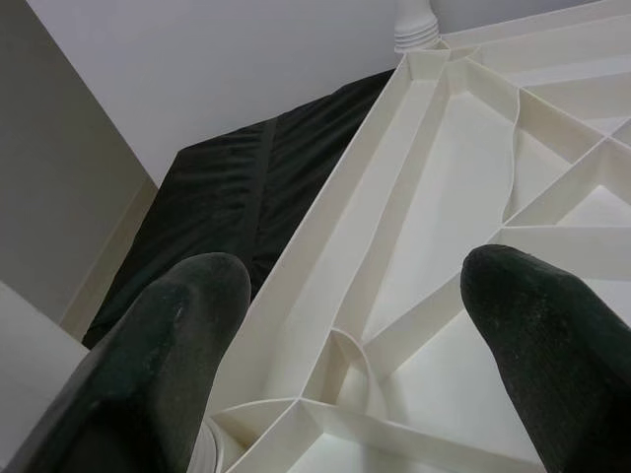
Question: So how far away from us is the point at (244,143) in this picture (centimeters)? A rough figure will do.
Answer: 49 cm

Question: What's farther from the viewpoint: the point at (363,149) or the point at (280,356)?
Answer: the point at (363,149)

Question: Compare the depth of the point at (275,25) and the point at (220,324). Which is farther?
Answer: the point at (275,25)

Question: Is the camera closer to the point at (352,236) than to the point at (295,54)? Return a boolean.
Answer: true

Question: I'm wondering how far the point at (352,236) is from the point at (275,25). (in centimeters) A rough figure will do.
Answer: 34 cm

